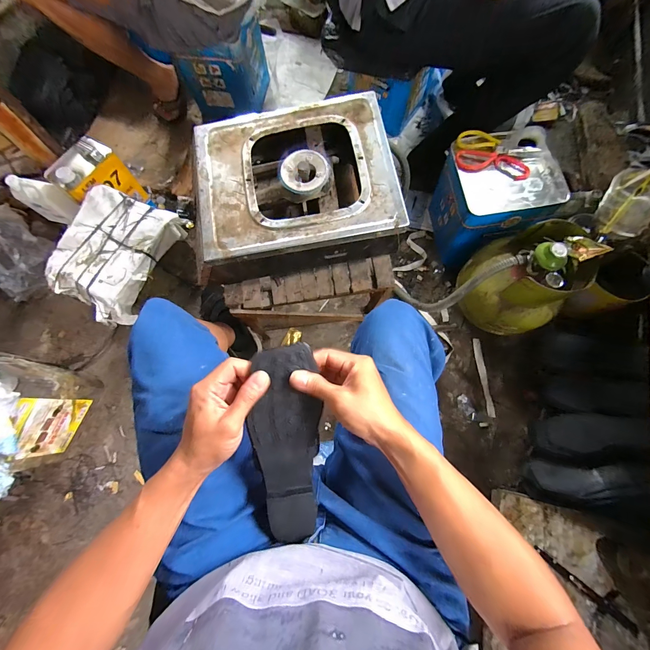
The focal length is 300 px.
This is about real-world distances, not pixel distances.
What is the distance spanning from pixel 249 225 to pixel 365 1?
26.49 inches

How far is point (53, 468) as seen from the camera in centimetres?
83.1

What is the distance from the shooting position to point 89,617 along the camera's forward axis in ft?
0.856

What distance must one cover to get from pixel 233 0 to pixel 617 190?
1028mm

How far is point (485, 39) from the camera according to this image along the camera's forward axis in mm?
705

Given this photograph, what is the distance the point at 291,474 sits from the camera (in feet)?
1.191

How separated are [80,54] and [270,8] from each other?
802mm

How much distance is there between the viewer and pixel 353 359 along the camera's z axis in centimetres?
34.5

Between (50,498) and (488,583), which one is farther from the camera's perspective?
(50,498)

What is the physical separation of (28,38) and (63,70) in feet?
0.769

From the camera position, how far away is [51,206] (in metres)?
0.939

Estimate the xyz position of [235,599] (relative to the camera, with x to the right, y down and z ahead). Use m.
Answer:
(-0.086, 0.264, 0.286)

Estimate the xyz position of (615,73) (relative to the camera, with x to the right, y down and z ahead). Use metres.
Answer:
(1.026, -0.887, 1.048)

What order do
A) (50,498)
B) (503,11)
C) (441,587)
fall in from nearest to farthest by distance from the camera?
1. (441,587)
2. (503,11)
3. (50,498)

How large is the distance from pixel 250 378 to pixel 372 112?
1.660 feet

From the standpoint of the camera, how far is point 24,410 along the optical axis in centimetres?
67.8

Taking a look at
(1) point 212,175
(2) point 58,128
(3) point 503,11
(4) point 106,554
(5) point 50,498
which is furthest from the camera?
(2) point 58,128

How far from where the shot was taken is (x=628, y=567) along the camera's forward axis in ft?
2.120

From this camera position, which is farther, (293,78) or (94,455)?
(293,78)

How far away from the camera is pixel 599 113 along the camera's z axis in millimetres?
968

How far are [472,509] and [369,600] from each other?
0.131m

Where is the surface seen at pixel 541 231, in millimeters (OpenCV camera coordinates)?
(502, -217, 687)

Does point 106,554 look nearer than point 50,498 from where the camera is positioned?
Yes
